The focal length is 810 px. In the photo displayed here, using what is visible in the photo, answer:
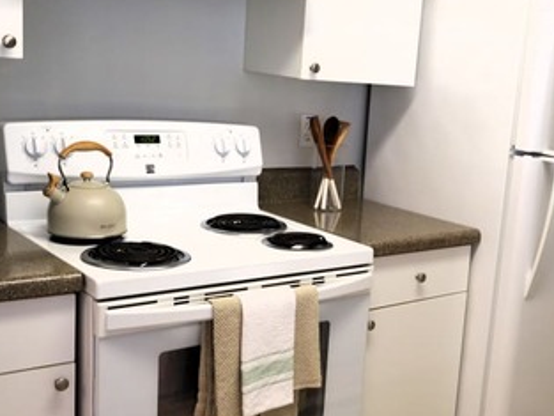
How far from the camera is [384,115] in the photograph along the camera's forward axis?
2893 millimetres

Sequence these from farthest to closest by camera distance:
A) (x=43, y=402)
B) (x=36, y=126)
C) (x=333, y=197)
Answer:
(x=333, y=197) → (x=36, y=126) → (x=43, y=402)

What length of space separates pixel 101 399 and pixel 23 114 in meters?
0.90

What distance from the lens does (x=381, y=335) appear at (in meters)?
2.44

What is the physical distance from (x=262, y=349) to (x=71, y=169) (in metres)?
0.76

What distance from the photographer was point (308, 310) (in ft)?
6.63

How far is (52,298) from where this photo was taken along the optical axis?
5.97ft

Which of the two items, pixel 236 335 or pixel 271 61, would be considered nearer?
pixel 236 335

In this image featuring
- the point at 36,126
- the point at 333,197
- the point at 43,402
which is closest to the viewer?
the point at 43,402

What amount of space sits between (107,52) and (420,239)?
1061mm

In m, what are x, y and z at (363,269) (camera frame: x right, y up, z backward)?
(0.23, -0.17, -2.18)

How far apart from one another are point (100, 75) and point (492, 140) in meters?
1.18

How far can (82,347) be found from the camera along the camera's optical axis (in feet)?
6.14

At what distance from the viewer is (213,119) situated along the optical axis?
8.82 feet

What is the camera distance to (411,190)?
2.80m

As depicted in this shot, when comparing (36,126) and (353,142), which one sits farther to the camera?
(353,142)

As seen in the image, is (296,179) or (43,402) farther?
(296,179)

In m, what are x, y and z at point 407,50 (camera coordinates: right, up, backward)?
(0.42, 0.51, -2.63)

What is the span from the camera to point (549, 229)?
2425 mm

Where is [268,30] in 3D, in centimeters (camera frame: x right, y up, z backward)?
(-2, 55, -256)

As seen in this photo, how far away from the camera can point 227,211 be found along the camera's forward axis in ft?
8.39

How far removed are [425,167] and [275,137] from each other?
52 cm

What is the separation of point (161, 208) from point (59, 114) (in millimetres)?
382
